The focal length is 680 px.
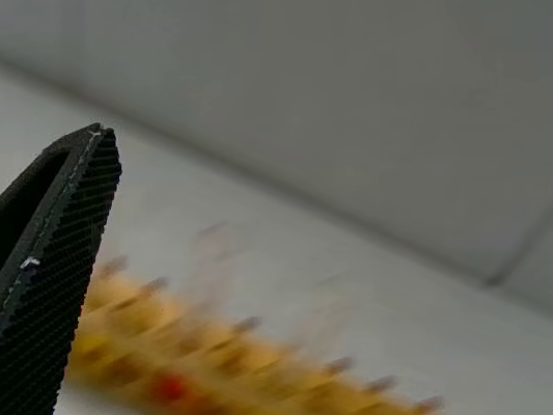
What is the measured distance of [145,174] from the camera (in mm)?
566

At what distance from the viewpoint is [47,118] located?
0.58 meters

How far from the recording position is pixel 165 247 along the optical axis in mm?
525

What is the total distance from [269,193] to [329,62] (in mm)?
147

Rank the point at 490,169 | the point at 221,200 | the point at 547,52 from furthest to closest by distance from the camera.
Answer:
the point at 221,200, the point at 490,169, the point at 547,52

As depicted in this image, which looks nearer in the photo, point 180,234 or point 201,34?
point 201,34

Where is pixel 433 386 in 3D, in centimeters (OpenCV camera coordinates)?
(11.6, 13.1, 49.9)

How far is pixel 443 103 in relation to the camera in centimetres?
45.8

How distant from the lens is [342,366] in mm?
492

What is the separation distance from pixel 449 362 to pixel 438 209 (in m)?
0.12

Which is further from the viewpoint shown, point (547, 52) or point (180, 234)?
point (180, 234)

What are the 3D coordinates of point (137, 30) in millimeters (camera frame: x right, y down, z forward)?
(-106, -136, 517)

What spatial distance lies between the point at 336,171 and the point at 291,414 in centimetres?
22.7

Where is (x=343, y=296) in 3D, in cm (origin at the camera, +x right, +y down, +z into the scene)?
(5.3, 6.9, 53.1)

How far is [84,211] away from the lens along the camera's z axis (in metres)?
0.11

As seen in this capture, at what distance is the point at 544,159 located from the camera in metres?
0.46

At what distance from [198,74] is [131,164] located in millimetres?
100

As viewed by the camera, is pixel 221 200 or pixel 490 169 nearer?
pixel 490 169

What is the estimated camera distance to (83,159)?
111 millimetres

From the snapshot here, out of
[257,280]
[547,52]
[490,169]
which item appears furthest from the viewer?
[257,280]

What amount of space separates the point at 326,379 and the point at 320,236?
0.19m

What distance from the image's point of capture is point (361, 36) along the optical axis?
447 mm

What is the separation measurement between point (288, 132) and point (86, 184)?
16.90 inches
